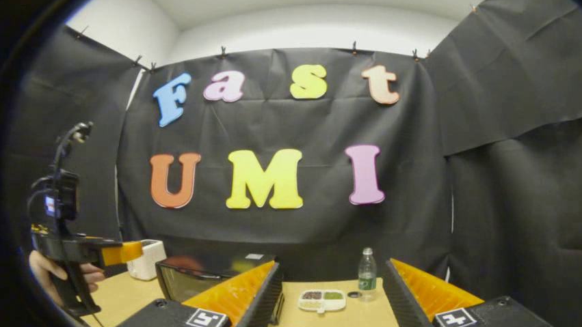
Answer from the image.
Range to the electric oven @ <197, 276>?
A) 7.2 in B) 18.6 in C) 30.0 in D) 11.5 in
B
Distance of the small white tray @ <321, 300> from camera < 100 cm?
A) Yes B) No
A
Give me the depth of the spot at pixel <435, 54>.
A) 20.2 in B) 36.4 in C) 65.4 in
B
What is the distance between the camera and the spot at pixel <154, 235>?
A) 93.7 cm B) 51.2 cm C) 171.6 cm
A
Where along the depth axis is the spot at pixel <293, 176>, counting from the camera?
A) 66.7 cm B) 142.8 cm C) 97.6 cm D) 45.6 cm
C
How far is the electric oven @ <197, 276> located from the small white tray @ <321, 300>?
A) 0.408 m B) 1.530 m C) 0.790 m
A
